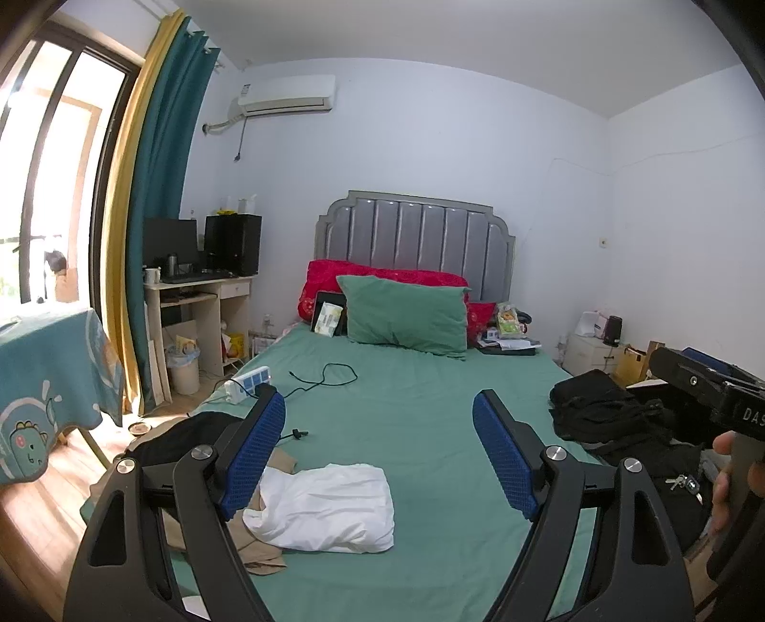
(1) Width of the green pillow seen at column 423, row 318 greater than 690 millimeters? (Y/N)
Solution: N
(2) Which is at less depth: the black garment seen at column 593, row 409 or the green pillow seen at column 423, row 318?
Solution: Going with the black garment.
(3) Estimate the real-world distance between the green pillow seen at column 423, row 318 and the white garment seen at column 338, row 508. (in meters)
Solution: Best guess: 1.117 meters.
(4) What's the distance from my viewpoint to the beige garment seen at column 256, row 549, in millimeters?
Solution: 319 millimeters.
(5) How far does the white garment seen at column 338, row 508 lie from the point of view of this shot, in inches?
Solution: Somewhere near 17.1 inches.
